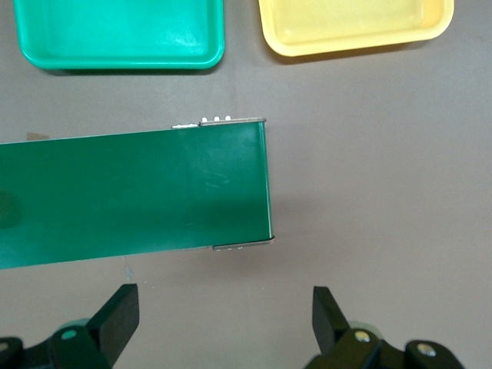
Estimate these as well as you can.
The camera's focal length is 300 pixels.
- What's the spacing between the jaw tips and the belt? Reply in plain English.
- Distance from the claw tips to the belt is estimated at 239 mm.
